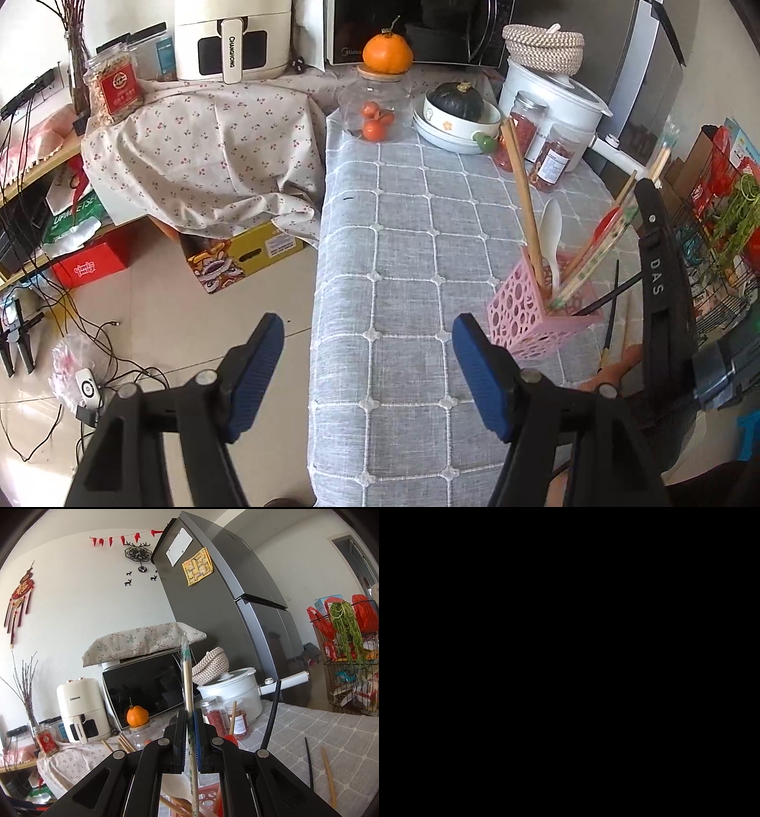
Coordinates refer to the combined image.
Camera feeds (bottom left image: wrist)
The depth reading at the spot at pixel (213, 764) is 0.07 m.
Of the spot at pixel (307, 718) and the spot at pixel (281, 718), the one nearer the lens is the spot at pixel (307, 718).
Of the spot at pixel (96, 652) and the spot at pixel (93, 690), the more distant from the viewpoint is the spot at pixel (93, 690).
